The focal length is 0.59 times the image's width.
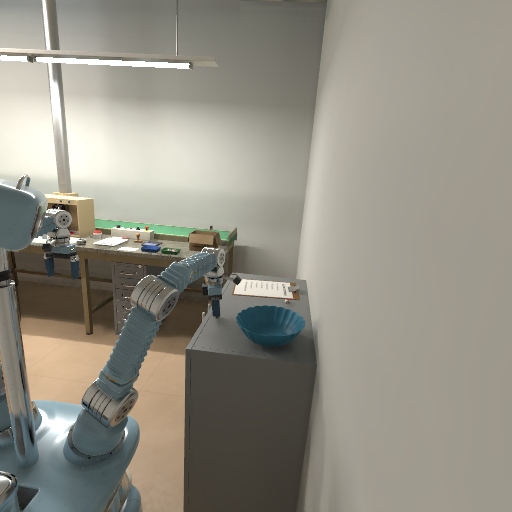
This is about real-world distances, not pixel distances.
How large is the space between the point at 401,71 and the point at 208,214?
8.792 feet

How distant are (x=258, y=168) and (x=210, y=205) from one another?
0.58 meters

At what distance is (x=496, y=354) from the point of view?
19.0 cm

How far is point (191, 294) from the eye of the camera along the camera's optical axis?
324.6cm

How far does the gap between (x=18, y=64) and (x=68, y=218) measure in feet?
9.13

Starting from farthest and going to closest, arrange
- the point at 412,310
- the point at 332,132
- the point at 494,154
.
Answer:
the point at 332,132 > the point at 412,310 > the point at 494,154

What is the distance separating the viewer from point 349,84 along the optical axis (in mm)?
883

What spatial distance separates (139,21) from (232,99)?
101.9 cm

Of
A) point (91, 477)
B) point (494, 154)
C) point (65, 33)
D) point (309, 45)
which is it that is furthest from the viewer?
point (65, 33)

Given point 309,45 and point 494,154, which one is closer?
point 494,154

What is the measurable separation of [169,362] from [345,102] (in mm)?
1986

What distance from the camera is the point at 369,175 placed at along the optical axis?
54.8cm

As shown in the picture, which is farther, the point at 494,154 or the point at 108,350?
the point at 108,350

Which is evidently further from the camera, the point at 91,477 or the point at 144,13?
the point at 144,13

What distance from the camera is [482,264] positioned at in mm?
212

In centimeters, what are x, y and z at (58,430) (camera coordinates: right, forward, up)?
(-62.8, 98.2, -55.5)

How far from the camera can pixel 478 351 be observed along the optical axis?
0.21 meters

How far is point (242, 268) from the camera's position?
3122 millimetres

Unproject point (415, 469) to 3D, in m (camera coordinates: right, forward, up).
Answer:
(0.143, 0.277, -0.192)

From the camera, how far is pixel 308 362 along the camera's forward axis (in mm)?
965

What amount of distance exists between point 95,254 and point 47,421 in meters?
1.49

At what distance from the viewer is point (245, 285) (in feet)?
5.13

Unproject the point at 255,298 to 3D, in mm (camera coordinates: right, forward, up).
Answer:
(-2, 1420, -196)
